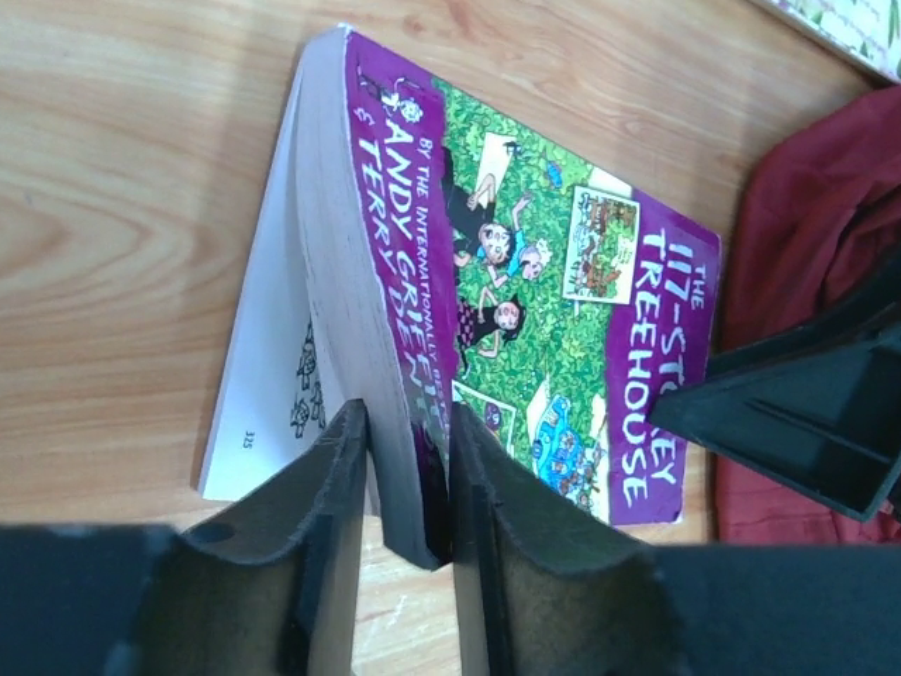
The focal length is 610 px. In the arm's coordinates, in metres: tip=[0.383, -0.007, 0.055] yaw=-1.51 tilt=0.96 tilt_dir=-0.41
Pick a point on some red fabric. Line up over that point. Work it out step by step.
Red fabric: pixel (858, 189)
Spot straight below the gripper: (409, 415)
Offset right in the image ~ 0.242 m
Offset up in the image ~ 0.082 m
Image right, in the arm's axes = (cos(yaw), sin(yaw)) = (cos(-1.51), sin(-1.51)) = (0.061, -0.998)
Image up, in the arm's axes = (-sin(yaw), cos(yaw)) = (0.998, 0.061)
Move = offset right * image right + offset up * image up = 0.242 * (0.061, -0.998) + 0.082 * (0.998, 0.061) = (0.097, -0.237) m
Goal = tip + move = (0.383, -0.007) + (0.097, -0.237) = (0.480, -0.244) m
Length of the move = sqrt(0.097**2 + (-0.237)**2) = 0.256 m
Lined up before the move (within 0.02 m)? 0.256 >= 0.02, so no
